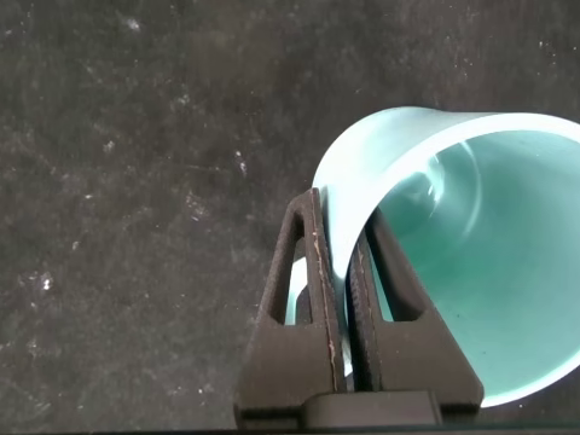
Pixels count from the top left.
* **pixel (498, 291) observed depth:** 0.13 metres
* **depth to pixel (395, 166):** 0.09 metres
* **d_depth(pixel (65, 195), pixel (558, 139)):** 0.08 metres
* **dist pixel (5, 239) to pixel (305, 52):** 0.16 metres
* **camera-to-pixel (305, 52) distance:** 0.18 metres
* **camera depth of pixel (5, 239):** 0.17 metres
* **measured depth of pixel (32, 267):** 0.17 metres
